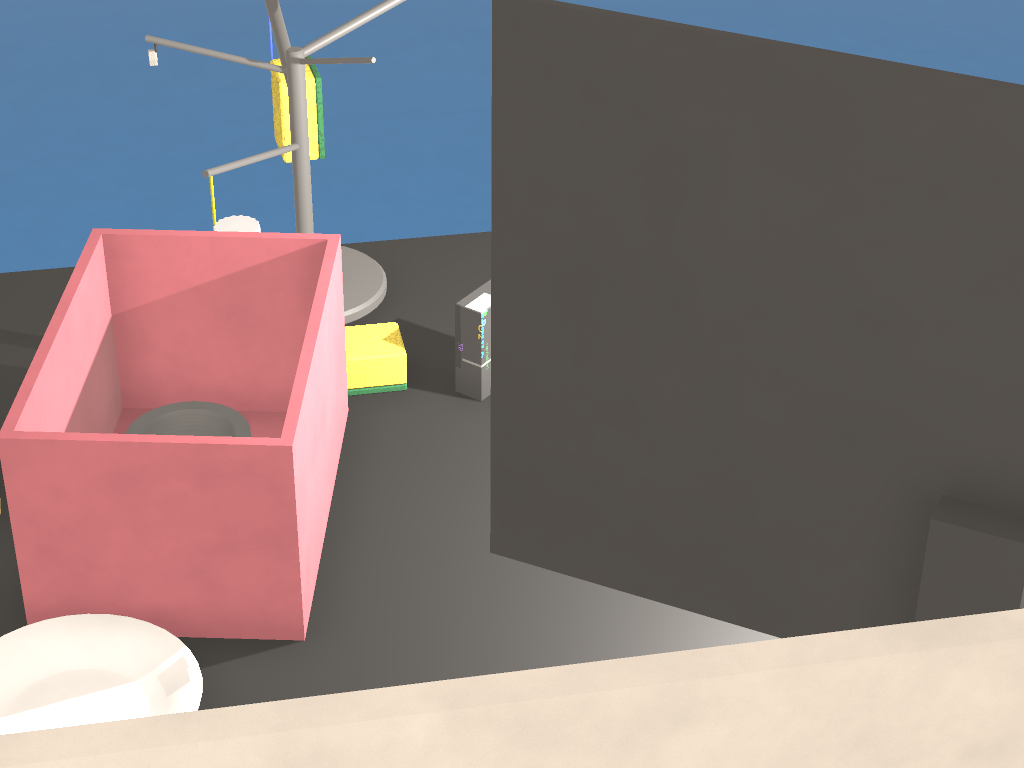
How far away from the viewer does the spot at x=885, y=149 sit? 99cm.
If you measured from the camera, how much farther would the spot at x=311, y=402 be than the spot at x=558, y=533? About 19cm.
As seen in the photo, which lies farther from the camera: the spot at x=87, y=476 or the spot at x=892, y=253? That's the spot at x=87, y=476.
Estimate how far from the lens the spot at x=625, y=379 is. 113cm, roughly.
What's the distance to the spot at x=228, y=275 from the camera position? About 157cm.
